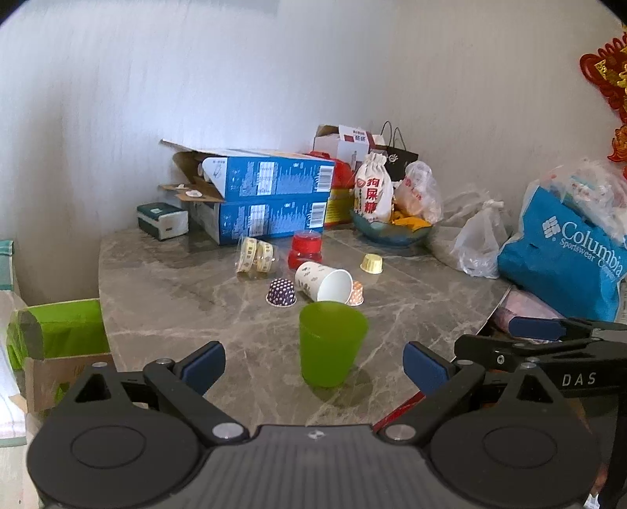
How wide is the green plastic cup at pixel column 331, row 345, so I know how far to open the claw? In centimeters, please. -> Something like 6.6 cm.
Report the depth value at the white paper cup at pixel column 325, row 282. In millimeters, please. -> Maybe 438 mm.
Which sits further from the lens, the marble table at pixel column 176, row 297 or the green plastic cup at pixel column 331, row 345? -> The more distant is the marble table.
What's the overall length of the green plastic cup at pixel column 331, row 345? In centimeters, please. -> Approximately 10.2 cm.
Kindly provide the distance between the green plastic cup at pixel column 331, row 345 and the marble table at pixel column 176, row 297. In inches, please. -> Around 11.4 in.
